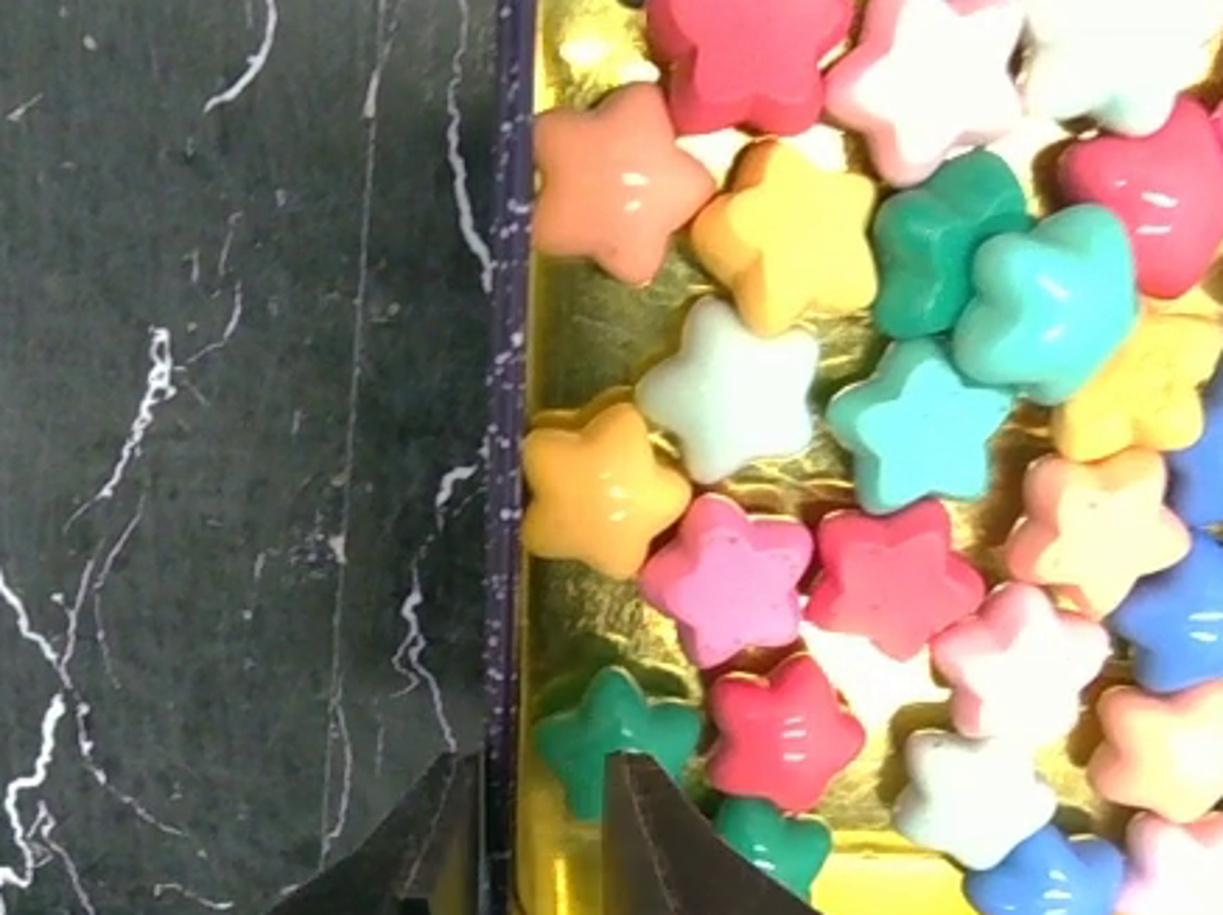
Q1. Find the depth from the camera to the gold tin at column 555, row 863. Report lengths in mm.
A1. approximately 165 mm

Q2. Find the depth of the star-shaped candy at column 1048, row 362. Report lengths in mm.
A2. approximately 145 mm

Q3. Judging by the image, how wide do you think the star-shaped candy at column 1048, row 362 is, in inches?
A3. approximately 0.8 in

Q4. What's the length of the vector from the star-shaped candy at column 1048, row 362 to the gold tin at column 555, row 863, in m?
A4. approximately 0.089 m

